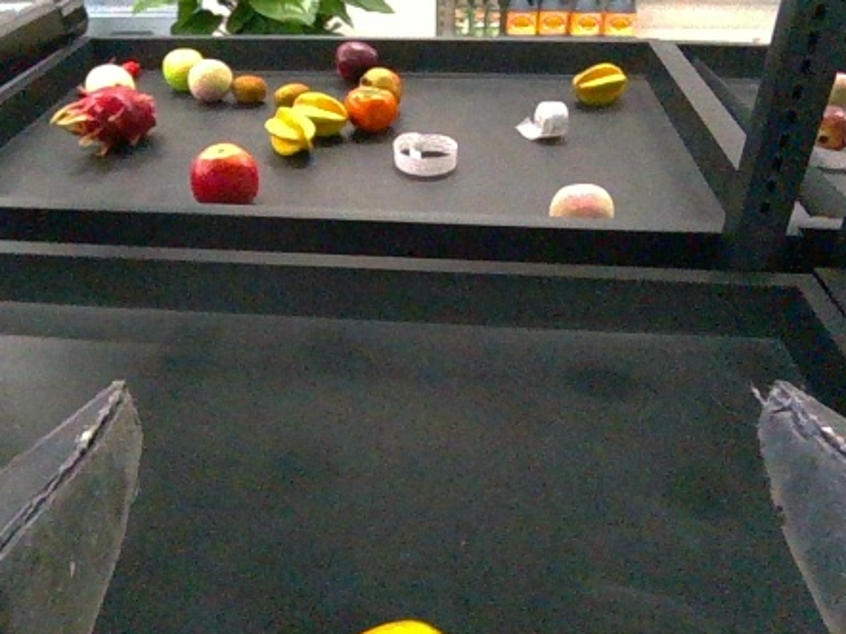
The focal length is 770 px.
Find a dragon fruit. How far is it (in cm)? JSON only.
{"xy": [111, 115], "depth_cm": 123.1}
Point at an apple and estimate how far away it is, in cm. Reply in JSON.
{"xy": [222, 171], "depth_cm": 106.4}
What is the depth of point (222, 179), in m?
1.065
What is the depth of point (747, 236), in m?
0.806
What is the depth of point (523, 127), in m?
1.290
